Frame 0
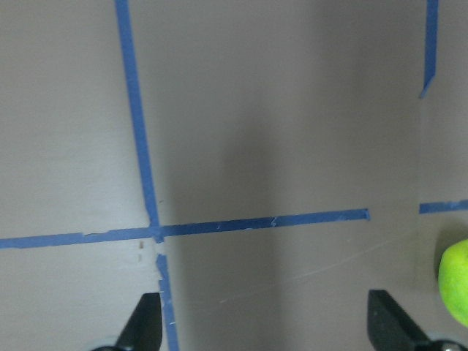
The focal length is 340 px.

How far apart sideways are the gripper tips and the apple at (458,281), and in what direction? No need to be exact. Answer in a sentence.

Centering the tool tip on the apple at (458,281) calls for a sideways translation of 174 millimeters to the right.

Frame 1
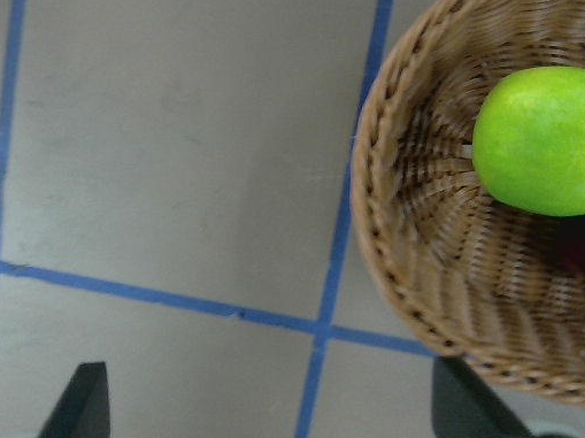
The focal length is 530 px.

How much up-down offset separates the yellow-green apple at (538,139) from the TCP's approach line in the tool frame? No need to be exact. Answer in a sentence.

Aligning the fingers with the yellow-green apple at (538,139), as seen in the wrist camera, takes a vertical move of 65 millimeters up.

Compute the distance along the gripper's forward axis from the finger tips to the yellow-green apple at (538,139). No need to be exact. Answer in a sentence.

The gripper's remaining advance to be level with the yellow-green apple at (538,139) is 128 millimeters.

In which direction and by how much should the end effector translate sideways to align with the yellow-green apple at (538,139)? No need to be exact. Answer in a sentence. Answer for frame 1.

To line the gripper up with the yellow-green apple at (538,139), it needs to move 150 millimeters to the right.

